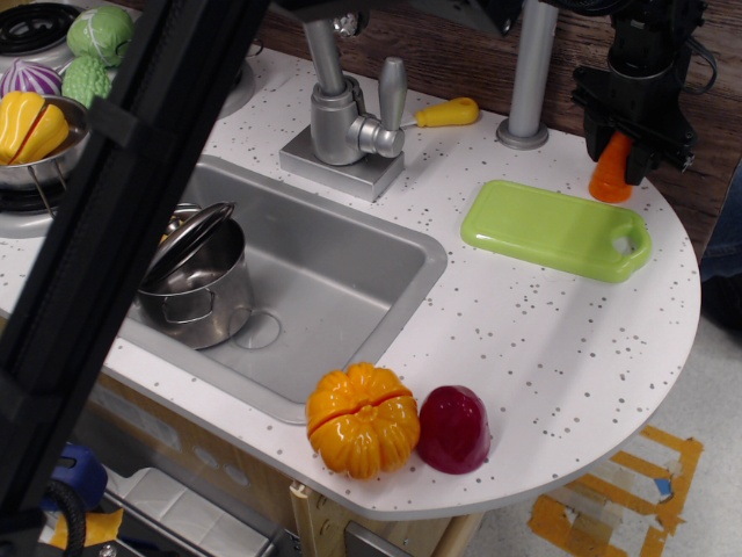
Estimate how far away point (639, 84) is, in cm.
45.3
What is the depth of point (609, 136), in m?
0.538
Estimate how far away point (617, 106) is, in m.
0.485
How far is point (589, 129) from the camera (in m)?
0.523
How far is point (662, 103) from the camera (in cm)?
48.3
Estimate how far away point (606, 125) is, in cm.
52.5
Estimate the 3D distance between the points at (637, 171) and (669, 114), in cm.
4.6
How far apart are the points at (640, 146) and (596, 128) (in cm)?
4.1
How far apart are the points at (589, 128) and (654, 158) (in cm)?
5.3
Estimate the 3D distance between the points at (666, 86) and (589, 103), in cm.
5.7
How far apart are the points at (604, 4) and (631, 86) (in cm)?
13.3
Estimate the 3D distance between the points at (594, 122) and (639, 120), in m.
0.040
